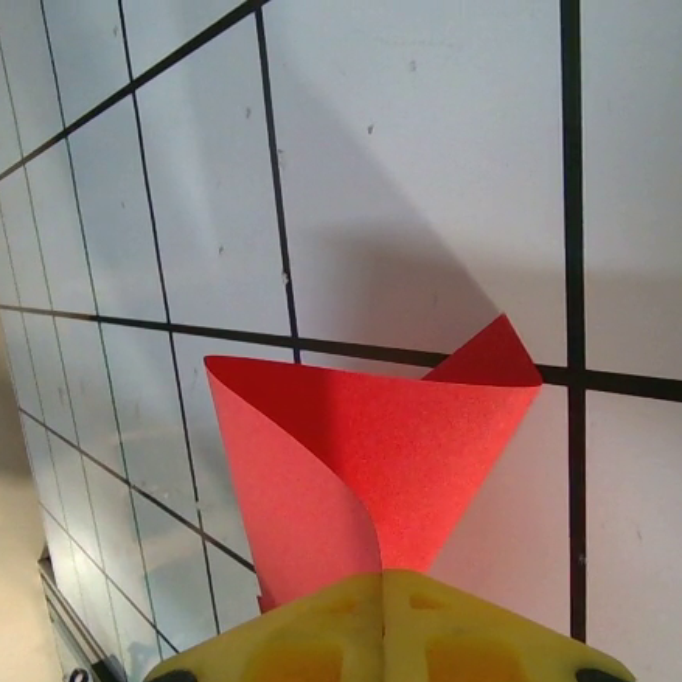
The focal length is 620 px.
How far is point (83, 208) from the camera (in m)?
0.328
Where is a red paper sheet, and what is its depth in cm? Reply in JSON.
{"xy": [356, 466], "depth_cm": 12.3}
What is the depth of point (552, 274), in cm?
12.1
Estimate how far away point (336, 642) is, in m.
0.070
